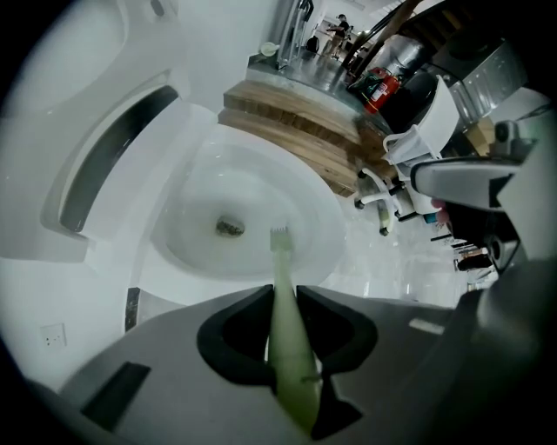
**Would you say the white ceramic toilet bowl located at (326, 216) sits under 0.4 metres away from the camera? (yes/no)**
Yes.

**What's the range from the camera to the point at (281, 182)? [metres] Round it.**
Roughly 0.35 metres.

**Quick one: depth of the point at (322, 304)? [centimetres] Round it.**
Roughly 7 centimetres.

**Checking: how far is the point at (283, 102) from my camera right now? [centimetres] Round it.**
Roughly 72 centimetres.

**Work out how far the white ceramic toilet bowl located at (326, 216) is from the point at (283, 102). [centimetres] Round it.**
Roughly 92 centimetres.

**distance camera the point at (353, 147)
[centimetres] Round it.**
Roughly 82 centimetres.

